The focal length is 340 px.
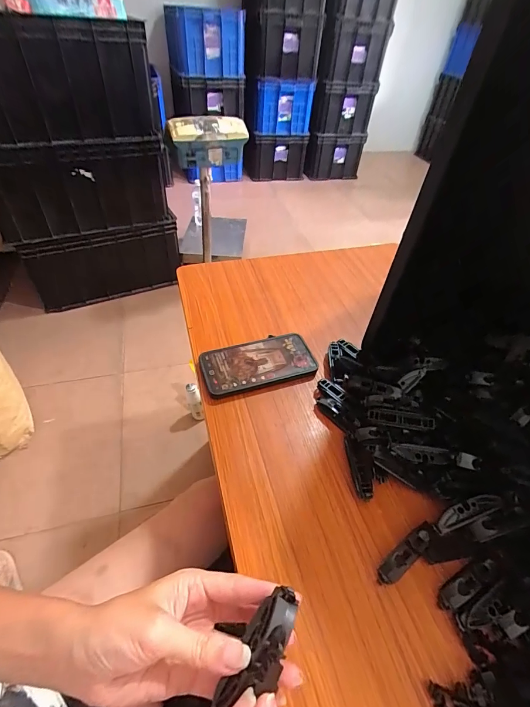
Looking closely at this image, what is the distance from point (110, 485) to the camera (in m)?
1.023

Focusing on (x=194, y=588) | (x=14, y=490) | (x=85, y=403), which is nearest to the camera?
(x=194, y=588)

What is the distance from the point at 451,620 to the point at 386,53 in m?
2.692

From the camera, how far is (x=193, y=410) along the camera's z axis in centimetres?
112.8

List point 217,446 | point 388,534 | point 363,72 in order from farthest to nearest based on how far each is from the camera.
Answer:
point 363,72 > point 217,446 > point 388,534

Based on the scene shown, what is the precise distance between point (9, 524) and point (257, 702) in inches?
40.78

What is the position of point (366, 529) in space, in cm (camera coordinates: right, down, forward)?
(10.7, 18.5, 36.3)

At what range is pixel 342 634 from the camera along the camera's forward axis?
29.8 centimetres

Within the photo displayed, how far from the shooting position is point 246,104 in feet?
7.334

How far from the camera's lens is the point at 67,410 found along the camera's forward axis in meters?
1.177

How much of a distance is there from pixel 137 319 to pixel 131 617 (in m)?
1.532

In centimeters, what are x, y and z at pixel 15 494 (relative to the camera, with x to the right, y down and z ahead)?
(-70.9, 40.1, 97.8)

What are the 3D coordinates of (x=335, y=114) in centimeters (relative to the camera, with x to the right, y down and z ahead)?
(46.9, -158.5, 228.4)

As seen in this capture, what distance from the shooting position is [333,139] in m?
2.474

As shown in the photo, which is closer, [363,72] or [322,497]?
[322,497]

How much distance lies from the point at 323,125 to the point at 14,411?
2.487 m

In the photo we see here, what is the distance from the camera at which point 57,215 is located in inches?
51.28

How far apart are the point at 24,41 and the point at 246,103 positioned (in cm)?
143.9

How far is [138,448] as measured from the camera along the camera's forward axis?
43.43 inches

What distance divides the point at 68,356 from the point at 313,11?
6.417 feet

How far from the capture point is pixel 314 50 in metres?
1.812

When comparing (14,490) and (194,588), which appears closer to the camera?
(194,588)

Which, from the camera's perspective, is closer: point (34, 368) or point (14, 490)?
point (14, 490)
